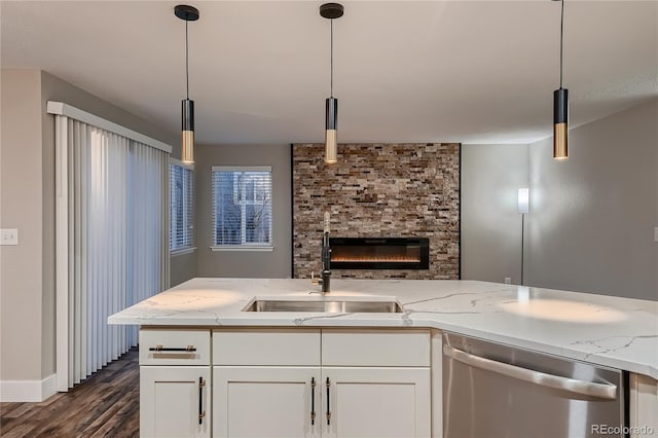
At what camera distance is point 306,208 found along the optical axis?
20.7 feet

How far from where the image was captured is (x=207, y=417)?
74.1 inches

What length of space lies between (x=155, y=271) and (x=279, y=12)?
354cm

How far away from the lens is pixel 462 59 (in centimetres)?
286

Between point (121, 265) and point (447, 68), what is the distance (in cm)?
333

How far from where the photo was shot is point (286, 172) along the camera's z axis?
641 centimetres

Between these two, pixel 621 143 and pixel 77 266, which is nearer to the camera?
pixel 77 266

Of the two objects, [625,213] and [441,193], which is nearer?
[625,213]

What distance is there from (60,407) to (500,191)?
19.6ft

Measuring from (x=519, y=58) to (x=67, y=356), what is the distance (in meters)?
3.88

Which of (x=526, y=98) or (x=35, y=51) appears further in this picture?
(x=526, y=98)

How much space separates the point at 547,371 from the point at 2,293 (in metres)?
3.49

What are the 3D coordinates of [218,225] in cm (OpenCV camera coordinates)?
(-167, 10, 649)

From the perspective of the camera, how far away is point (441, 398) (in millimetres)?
1850

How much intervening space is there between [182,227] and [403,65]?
4175 millimetres

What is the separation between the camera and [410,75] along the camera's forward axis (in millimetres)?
3178

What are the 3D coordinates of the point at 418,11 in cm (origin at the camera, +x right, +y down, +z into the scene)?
(46, -106, 219)

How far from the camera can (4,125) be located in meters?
3.07

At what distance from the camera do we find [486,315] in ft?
6.26

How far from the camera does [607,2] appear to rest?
2.12m

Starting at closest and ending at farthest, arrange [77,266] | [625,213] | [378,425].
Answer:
[378,425]
[77,266]
[625,213]

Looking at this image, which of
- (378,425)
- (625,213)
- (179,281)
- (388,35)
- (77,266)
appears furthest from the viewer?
(179,281)

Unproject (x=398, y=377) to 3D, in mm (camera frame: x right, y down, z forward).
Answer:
(302, 691, 1868)
